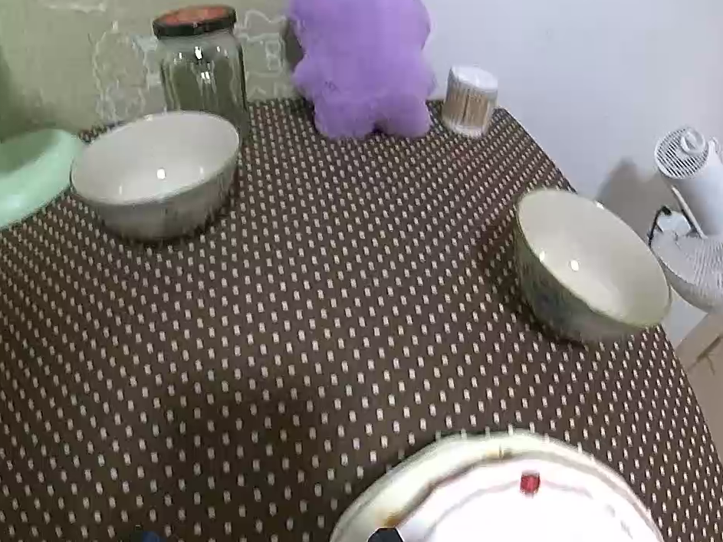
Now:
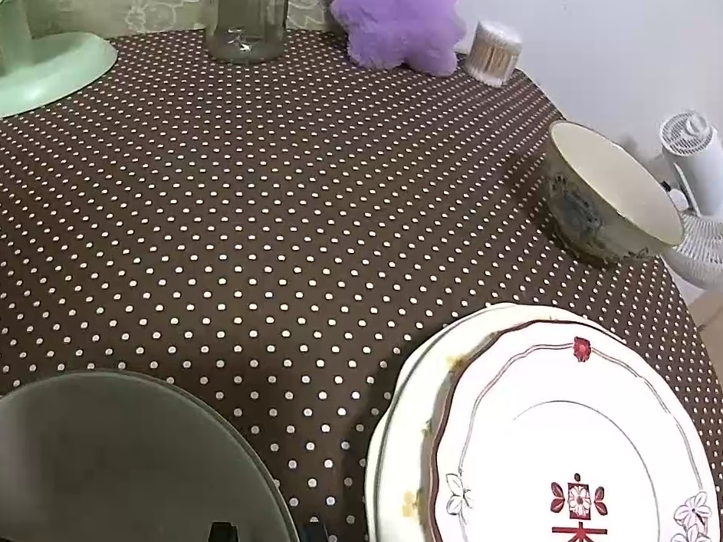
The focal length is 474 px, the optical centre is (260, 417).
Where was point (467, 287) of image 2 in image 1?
[428, 402]
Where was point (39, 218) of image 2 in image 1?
[20, 355]
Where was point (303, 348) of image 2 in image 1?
[258, 491]
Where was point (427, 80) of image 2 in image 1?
[400, 144]
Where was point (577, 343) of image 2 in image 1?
[524, 479]
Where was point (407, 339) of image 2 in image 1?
[359, 474]
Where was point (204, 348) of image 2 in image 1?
[167, 496]
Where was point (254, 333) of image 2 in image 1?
[212, 478]
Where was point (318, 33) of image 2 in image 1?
[288, 102]
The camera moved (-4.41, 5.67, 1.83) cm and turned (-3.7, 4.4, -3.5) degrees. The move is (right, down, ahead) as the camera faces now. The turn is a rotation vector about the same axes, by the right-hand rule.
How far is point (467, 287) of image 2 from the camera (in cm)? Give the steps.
Match in image 1: (428, 402)
Lens distortion: too large to triangulate
Depth by eye ≈ 25.5 cm
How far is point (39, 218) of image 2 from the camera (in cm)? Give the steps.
Match in image 1: (20, 355)
Lens distortion: too large to triangulate
Depth by eye ≈ 26.5 cm
